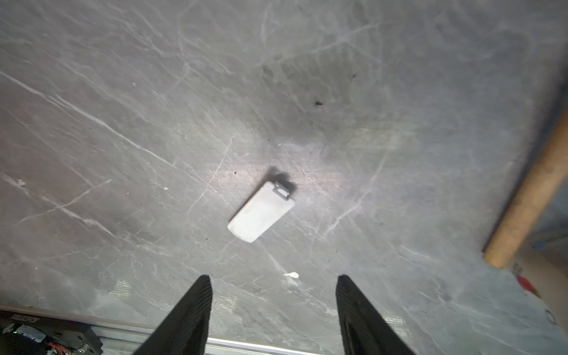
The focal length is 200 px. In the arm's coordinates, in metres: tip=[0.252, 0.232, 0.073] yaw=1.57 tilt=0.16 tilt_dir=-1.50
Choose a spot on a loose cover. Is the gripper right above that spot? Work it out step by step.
Loose cover: pixel (261, 212)
Spot straight below the gripper: (287, 213)
Error right in the image ~ -0.018 m
Error up in the image ~ -0.002 m
Image right, in the arm's axes = (cos(yaw), sin(yaw)) = (cos(1.57), sin(1.57)) = (0.001, 1.000)
Image up, in the arm's axes = (-sin(yaw), cos(yaw)) = (-1.000, 0.001)
Move = error right * image right + error up * image up = -0.018 * (0.001, 1.000) + (-0.002) * (-1.000, 0.001) = (0.002, -0.018) m
Goal = tip + move = (0.252, 0.232) + (0.002, -0.018) = (0.254, 0.214) m
Length of the move = sqrt(0.002**2 + (-0.018)**2) = 0.018 m
Lined up (within 0.02 m)? 0.018 < 0.02, so yes
